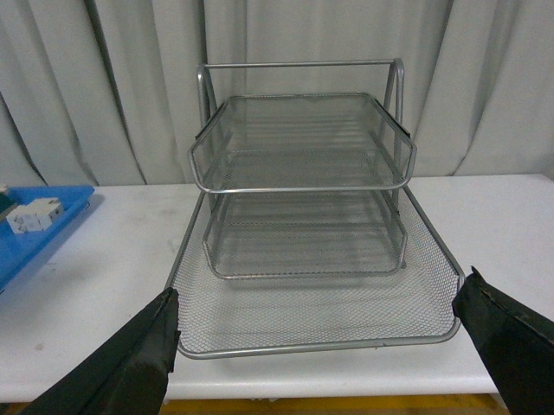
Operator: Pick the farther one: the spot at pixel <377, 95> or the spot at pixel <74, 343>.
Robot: The spot at pixel <377, 95>.
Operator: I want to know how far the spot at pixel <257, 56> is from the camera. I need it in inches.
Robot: 23.9 in.
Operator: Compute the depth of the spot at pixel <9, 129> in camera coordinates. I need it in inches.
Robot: 26.5 in.
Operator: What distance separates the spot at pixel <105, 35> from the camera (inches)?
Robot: 22.7 in.
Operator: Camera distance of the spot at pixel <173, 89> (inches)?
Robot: 24.5 in.
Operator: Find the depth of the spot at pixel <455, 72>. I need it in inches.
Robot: 24.2 in.
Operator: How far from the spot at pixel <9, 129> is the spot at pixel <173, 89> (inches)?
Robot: 13.7 in.
